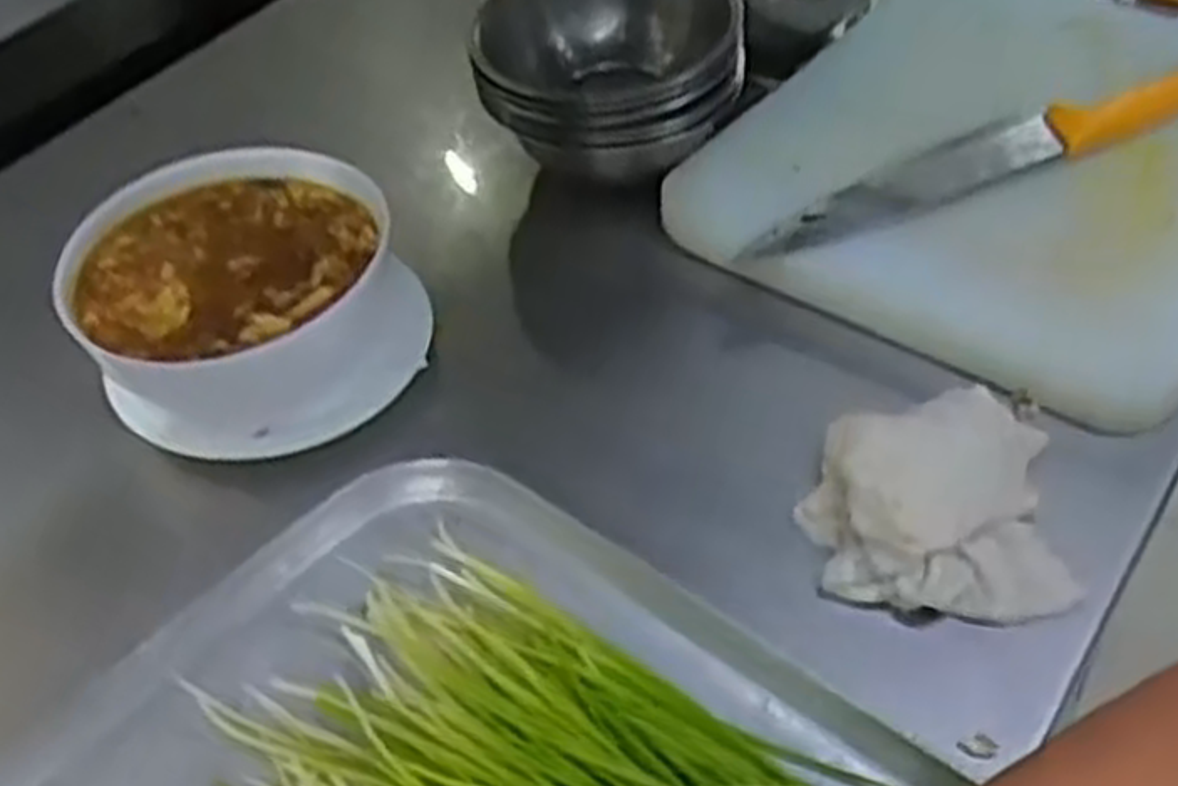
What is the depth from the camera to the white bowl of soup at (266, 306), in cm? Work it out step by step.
Edge pixels: (52, 303), (432, 303)
Actual span across the view: about 22.2 cm
Apparent span = 432 - 52 = 380 px
Focal length: about 1290 px
Depth = focal length * actual span / apparent span = 1290 * 22.2 / 380 = 75.4 cm
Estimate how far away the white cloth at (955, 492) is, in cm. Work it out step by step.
Edge pixels: (829, 426), (1079, 599)
Actual span across the view: about 15.6 cm
Apparent span = sqrt((1079 - 829)^2 + (599 - 426)^2) = 304 px
Depth = focal length * actual span / apparent span = 1290 * 15.6 / 304 = 66.2 cm
